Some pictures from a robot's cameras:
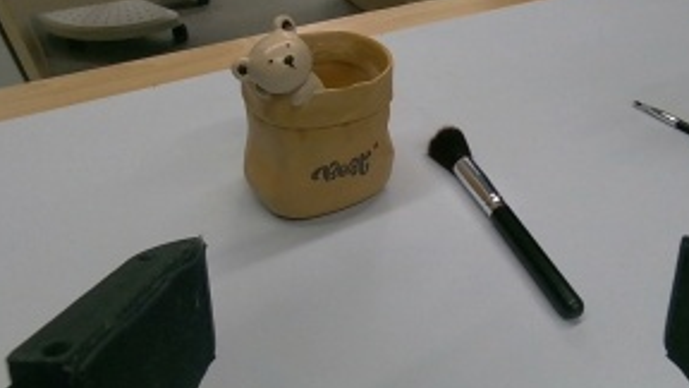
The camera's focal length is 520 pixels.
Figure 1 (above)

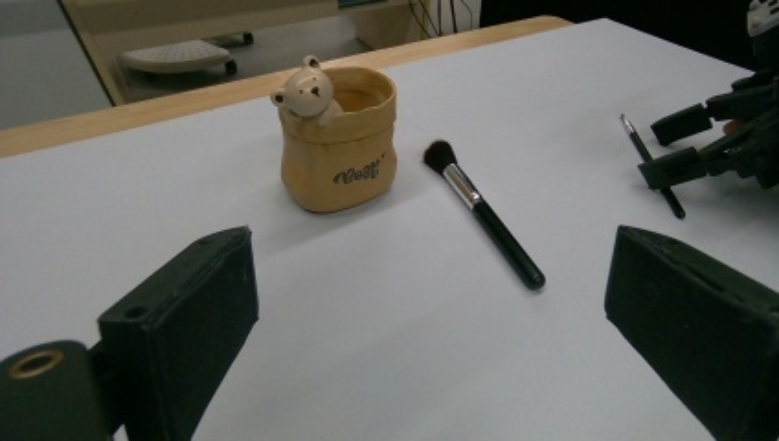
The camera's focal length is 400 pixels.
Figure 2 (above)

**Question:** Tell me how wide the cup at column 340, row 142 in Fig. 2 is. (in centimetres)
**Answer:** Approx. 7.2 cm

